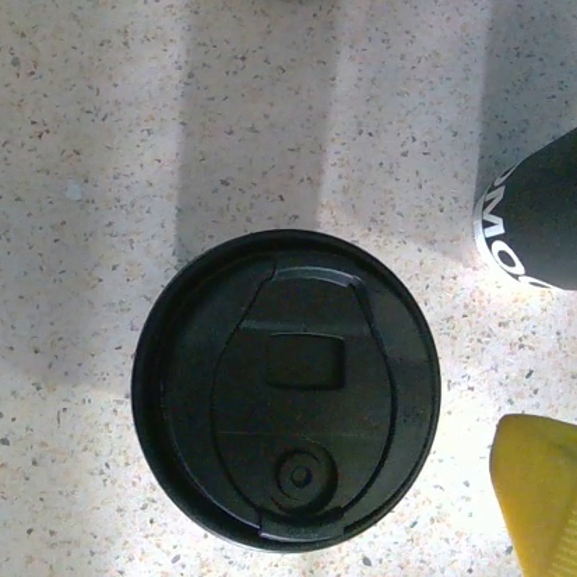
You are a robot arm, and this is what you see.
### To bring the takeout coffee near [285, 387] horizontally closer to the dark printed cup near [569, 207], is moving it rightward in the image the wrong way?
No

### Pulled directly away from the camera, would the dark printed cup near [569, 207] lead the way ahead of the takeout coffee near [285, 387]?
Yes

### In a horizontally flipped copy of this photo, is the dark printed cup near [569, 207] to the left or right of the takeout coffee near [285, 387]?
Left

